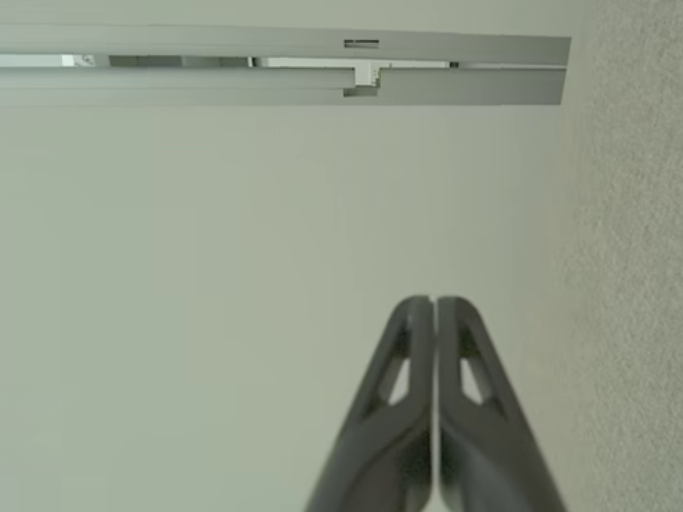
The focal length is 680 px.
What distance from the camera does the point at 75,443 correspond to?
3.307 ft

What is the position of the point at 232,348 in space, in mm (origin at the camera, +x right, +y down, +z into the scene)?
(-142, 121, 918)

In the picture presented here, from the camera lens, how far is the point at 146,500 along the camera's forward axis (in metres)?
1.079

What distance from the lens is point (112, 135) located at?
754 mm

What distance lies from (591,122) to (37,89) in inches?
23.13

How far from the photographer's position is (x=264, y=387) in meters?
0.956

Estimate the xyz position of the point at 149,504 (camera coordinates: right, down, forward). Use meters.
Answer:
(-0.294, 0.383, 1.086)

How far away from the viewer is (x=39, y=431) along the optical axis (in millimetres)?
994

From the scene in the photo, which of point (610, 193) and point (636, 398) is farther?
point (610, 193)

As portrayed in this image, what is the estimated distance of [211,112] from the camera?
73.9 cm

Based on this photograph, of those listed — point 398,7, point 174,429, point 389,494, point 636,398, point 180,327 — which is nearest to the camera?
point 389,494

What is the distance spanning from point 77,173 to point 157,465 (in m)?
0.476

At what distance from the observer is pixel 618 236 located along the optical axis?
298mm

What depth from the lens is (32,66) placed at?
71.1cm

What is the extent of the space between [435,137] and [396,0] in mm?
152

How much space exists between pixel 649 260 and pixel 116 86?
1.977 feet

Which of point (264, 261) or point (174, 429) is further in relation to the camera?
point (174, 429)

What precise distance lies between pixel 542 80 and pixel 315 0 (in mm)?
250

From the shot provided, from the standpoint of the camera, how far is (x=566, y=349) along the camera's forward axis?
14.73 inches

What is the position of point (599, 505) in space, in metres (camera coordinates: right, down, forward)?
(0.125, 0.122, 0.322)

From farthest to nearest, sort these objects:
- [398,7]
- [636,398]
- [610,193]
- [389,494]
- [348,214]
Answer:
[348,214] → [398,7] → [610,193] → [636,398] → [389,494]

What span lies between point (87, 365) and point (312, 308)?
0.308 meters

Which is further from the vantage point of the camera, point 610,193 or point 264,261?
point 264,261
